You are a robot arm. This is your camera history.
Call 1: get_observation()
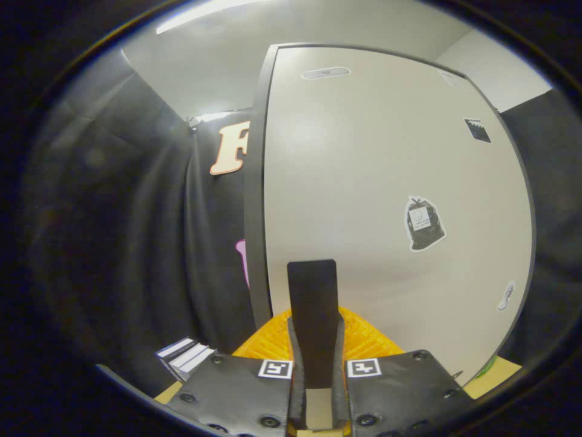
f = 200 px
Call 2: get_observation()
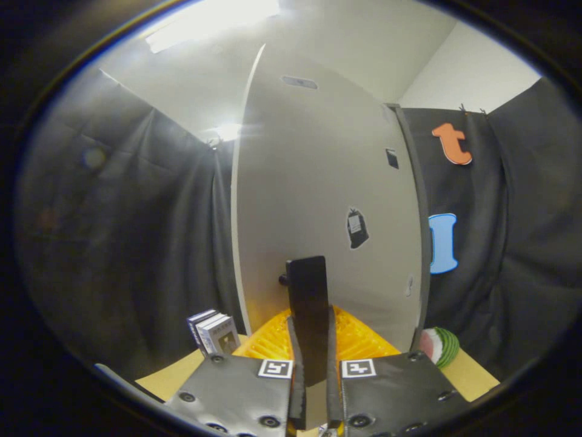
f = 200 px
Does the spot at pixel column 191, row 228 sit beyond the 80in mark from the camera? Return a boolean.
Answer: false
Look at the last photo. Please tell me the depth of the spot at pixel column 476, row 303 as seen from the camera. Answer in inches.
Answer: 22.2
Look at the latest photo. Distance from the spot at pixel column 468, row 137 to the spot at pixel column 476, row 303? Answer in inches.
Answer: 39.8
